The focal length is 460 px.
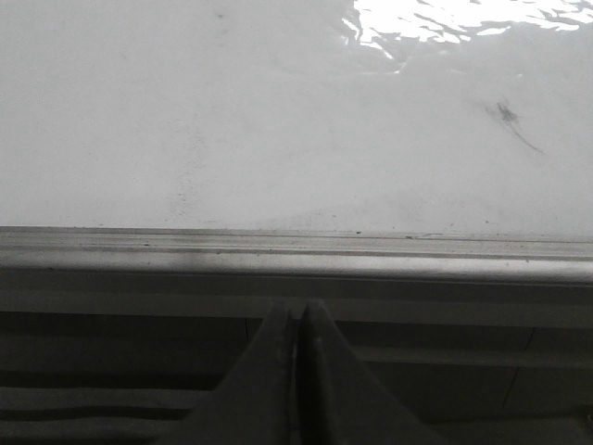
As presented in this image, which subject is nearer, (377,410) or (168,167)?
(377,410)

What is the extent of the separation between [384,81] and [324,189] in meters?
0.059

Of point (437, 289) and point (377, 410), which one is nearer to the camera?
point (377, 410)

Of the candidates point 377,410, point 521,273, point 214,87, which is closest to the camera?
point 377,410

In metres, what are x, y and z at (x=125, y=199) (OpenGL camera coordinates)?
(-0.082, 0.002, -0.220)

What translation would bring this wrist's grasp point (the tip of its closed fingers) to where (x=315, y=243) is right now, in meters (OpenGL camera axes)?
(0.009, 0.015, -0.094)

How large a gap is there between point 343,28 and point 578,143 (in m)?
0.121

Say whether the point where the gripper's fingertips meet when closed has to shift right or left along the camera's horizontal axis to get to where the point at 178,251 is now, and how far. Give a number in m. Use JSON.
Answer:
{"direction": "left", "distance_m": 0.055}

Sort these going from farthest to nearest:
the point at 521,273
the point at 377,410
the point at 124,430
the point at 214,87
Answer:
the point at 124,430, the point at 214,87, the point at 521,273, the point at 377,410

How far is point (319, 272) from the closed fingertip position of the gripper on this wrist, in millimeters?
92

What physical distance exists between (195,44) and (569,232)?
19.5cm

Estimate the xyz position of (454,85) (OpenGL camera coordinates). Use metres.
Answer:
(0.074, 0.056, -0.216)

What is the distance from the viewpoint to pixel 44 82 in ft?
0.750

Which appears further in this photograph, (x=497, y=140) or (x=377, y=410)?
(x=497, y=140)

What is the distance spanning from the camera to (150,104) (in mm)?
224

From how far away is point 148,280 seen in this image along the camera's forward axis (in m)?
0.214

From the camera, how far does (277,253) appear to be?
0.210 m

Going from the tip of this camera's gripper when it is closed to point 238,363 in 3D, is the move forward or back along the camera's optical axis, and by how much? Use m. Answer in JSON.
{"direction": "back", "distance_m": 0.034}

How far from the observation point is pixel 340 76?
22.0cm

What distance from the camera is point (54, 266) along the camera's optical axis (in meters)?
0.214

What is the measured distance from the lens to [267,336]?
0.299 feet

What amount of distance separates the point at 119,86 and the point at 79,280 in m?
0.095

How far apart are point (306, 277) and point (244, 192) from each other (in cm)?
5.0

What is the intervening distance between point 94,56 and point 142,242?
0.096 meters

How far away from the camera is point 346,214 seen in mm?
213

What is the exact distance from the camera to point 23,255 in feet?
0.712

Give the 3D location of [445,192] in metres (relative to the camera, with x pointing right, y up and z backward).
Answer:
(0.068, 0.005, -0.211)
